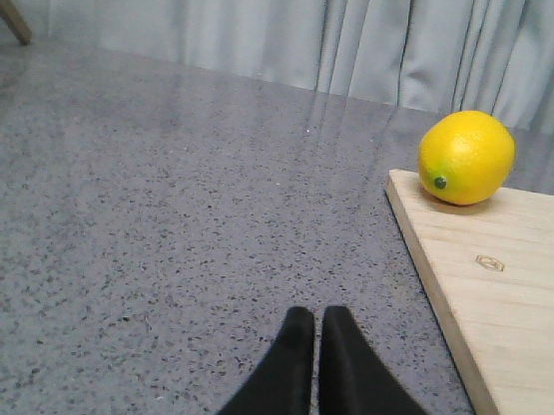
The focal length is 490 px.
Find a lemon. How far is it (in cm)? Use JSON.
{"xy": [466, 152], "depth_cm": 33.5}
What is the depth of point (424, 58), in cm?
69.8
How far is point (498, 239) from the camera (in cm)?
32.6
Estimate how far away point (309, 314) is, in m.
0.108
